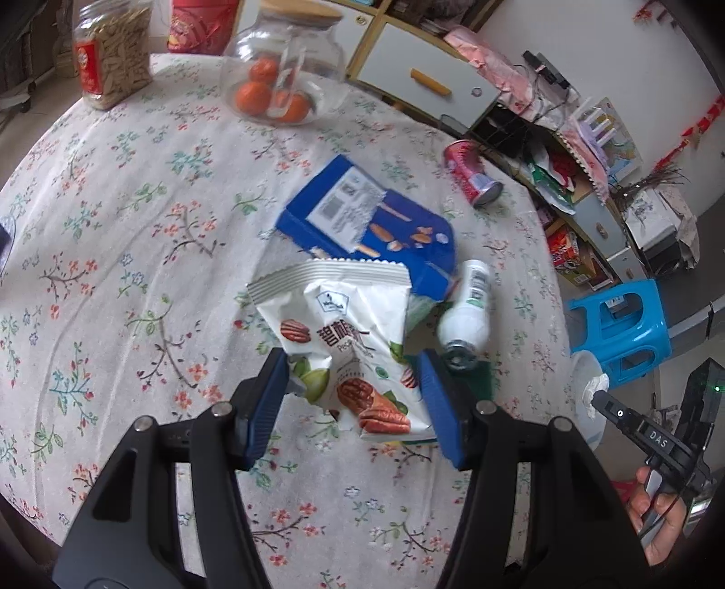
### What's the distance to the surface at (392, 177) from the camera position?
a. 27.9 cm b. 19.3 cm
a. 27.9 cm

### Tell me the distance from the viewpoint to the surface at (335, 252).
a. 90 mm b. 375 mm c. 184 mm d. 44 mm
c. 184 mm

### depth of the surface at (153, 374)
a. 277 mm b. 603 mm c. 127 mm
c. 127 mm

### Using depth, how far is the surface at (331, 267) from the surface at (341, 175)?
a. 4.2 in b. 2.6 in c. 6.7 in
a. 4.2 in

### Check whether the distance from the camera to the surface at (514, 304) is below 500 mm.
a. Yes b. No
a. Yes

